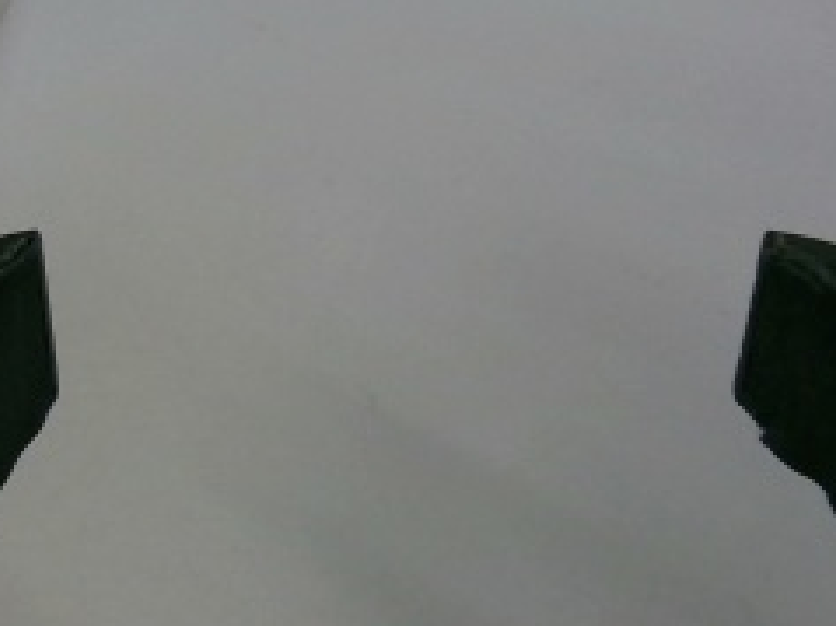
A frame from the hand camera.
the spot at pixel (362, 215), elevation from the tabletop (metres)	0.000
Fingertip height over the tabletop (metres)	0.096
